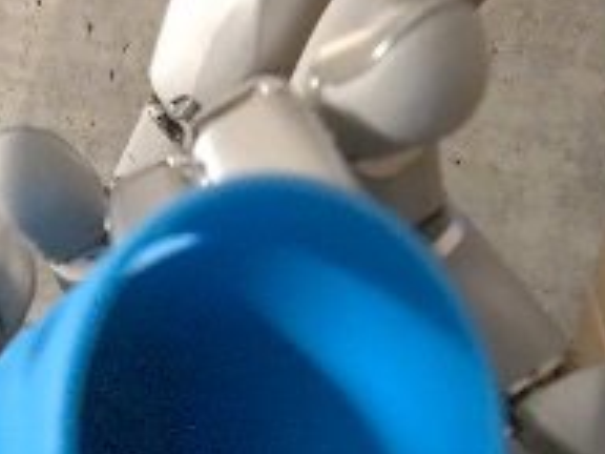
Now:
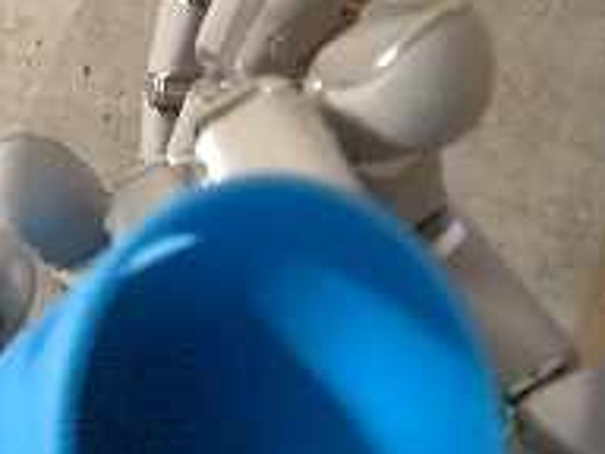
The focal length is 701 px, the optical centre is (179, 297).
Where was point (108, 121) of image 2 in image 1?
[114, 78]
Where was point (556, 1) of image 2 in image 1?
out of view
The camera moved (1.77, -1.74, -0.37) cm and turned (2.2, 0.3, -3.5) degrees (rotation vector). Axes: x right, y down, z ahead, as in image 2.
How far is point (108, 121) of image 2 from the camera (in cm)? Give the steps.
Match in image 1: (114, 78)
Lens distortion: small, but non-square pixels can throw off triangulation
Depth by eye ≈ 86.0 cm
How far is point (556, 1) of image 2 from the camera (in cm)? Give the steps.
Match in image 1: out of view, so can't triangulate
Depth by eye ≈ 65.1 cm
